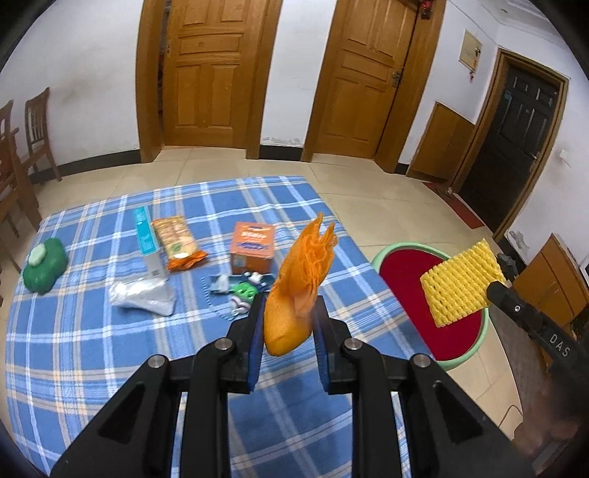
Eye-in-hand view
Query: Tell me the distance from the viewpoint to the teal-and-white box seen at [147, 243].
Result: 20.2 cm.
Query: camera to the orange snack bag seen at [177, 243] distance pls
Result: 24.5 cm.
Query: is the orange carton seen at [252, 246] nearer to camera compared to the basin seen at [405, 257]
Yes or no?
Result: Yes.
